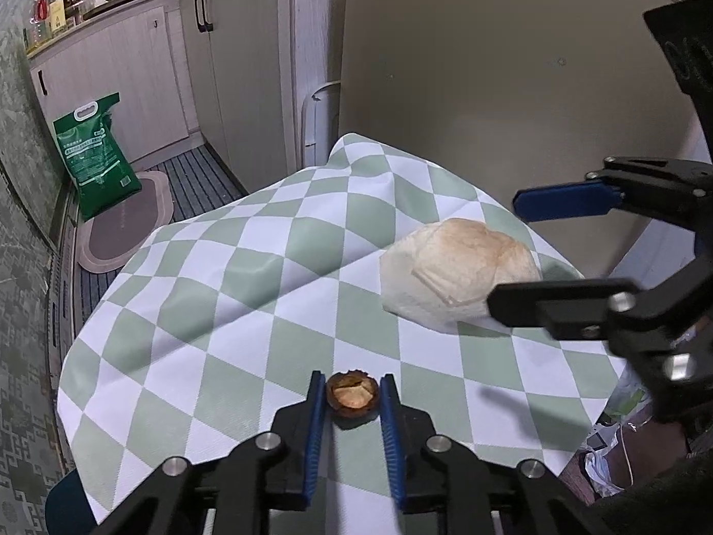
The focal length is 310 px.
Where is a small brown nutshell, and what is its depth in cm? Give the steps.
Location: (353, 392)
Endpoints: (349, 370), (355, 418)
Size in the image = sqrt((355 - 349)^2 + (418 - 370)^2) = 48 px
Real size: about 1.9 cm
Depth = focal length * real size / size in the image = 310 * 1.9 / 48 = 12.3 cm
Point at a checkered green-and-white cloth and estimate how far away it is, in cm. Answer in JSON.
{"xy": [213, 330], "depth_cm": 13.5}
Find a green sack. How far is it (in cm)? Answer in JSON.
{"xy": [102, 175], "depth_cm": 78.3}
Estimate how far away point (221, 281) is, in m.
0.142
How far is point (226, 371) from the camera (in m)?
0.126
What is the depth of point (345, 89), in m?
0.367
